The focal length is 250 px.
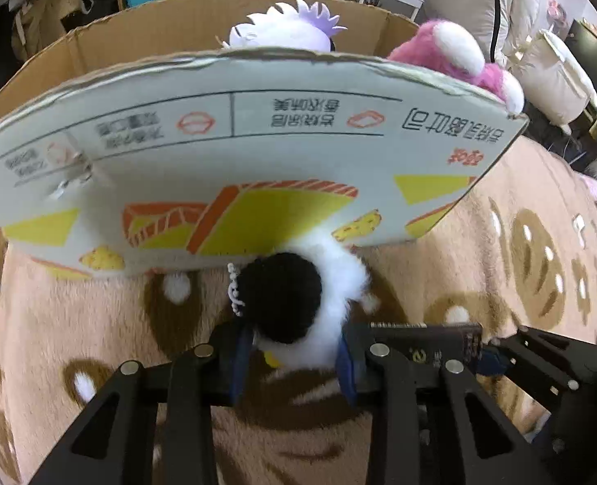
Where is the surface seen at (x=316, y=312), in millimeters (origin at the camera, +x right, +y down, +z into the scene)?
(7, 26, 92)

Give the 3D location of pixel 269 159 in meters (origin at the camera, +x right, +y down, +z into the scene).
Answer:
(-0.008, -0.023, 0.066)

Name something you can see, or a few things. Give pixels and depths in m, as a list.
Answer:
- cardboard box [253,142]: 0.059 m
- white plush [286,27]: 0.101 m
- black-and-white plush toy [295,297]: 0.092 m
- pink plush [458,56]: 0.049 m

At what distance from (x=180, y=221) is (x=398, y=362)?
89mm

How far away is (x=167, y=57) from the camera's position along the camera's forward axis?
0.032 meters

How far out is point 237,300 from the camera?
9.0 centimetres

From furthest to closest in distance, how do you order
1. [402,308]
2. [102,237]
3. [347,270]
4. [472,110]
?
[402,308], [347,270], [102,237], [472,110]

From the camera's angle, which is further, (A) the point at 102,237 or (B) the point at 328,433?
(B) the point at 328,433

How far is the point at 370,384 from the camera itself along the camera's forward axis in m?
0.067

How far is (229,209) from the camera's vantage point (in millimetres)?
84

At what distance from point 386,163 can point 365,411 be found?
0.438ft

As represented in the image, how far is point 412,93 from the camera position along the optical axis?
51 millimetres

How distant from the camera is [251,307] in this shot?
0.090 m

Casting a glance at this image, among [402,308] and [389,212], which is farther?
[402,308]

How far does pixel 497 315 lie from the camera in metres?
0.160

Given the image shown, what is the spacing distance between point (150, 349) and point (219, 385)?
0.072 metres

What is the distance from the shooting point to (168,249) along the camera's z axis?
0.101 meters

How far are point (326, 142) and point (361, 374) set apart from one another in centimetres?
7.0
